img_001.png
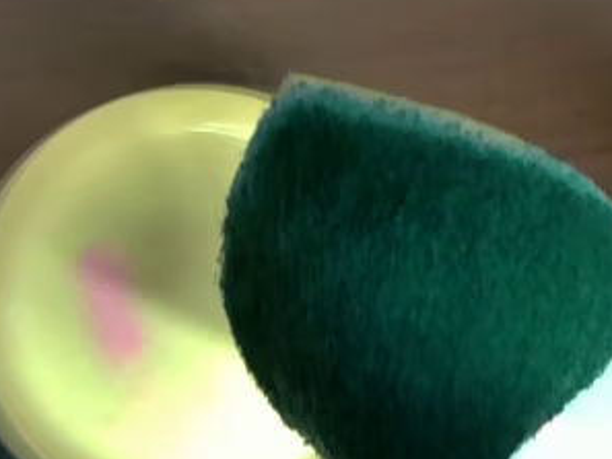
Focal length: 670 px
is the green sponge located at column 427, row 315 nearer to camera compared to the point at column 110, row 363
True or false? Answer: True.
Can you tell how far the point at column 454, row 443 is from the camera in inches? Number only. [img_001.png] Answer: 2.7
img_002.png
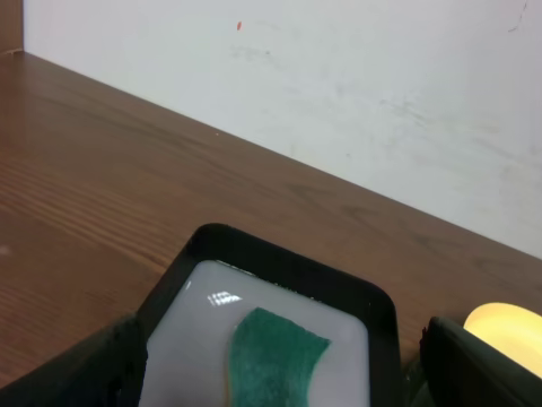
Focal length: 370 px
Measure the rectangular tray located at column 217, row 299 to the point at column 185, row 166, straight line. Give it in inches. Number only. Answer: 9.0
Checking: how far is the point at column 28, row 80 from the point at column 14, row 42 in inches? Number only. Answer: 4.5
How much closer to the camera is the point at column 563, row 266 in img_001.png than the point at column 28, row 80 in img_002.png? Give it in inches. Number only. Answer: 19.2
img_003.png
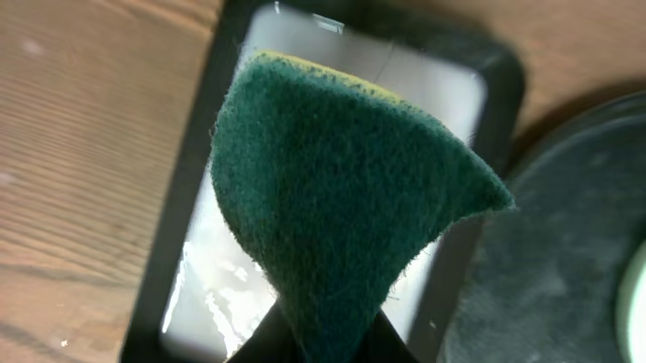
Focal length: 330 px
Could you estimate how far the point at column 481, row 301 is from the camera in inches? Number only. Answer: 9.4
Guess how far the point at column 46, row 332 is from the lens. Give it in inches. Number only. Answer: 9.1
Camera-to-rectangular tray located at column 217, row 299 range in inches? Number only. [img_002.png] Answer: 12.4
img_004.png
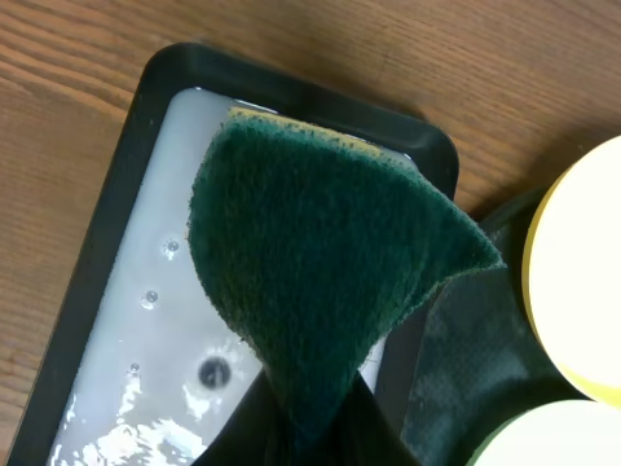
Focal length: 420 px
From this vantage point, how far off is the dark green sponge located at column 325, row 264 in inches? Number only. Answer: 2.6
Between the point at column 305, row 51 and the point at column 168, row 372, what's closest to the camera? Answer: point at column 168, row 372
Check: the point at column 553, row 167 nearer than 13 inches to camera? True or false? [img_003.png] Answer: True.
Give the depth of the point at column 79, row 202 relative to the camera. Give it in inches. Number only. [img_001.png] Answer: 11.6
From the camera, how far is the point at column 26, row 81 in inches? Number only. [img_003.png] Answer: 8.7
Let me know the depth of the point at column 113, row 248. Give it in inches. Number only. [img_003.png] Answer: 9.0
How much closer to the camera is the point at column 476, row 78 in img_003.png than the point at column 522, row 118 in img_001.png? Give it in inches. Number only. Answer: 6.3
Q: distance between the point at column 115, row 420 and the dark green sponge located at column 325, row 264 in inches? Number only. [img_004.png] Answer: 8.9
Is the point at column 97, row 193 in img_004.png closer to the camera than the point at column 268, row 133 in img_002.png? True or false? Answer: True.
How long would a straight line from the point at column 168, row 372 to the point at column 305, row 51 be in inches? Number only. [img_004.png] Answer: 8.9
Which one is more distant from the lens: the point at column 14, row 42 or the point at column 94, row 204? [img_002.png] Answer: point at column 14, row 42
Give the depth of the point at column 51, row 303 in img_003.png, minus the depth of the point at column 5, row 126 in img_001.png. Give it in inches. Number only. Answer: -4.1
